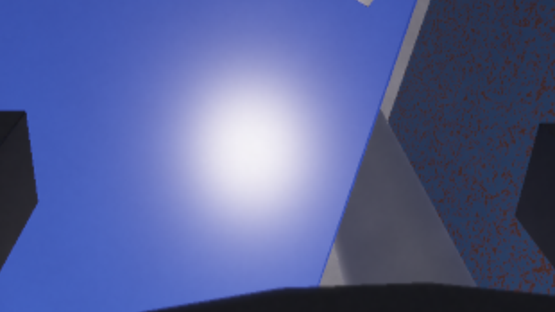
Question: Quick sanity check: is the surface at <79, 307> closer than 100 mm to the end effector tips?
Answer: Nope.

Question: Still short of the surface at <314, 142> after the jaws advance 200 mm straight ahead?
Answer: Nope.

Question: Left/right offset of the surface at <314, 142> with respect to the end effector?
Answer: 34 mm right.

